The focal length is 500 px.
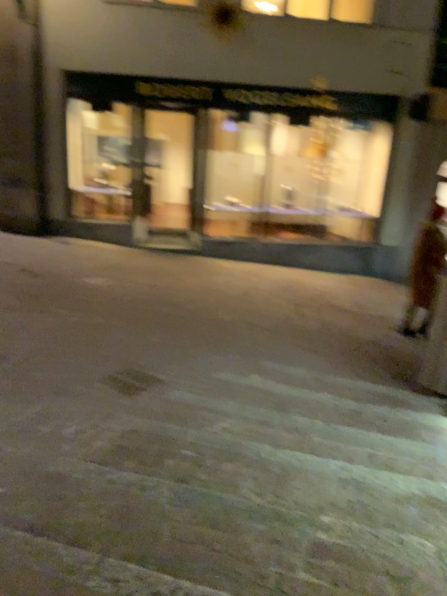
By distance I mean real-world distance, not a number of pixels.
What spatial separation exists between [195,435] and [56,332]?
2.07m

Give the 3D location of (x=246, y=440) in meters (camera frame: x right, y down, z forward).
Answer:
(0.15, 0.91, 3.06)

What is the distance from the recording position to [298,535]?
213cm

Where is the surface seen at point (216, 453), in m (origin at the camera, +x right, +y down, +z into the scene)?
(-0.03, 0.92, 2.83)

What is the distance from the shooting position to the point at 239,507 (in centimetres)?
230

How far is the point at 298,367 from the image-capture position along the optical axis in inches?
189

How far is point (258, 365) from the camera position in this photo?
4.71 metres

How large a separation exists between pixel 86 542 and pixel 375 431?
7.24ft

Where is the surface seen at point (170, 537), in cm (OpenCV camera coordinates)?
(-22, 101, 205)

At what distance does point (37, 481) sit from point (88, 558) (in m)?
0.64

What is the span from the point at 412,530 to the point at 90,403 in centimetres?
209

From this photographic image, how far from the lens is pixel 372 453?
3.06m

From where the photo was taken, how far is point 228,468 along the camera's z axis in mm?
2672

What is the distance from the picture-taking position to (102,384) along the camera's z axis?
12.2 feet

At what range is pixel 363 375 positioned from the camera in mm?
4918

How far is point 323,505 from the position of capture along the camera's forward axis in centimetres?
238

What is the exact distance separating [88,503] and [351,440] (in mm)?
1757
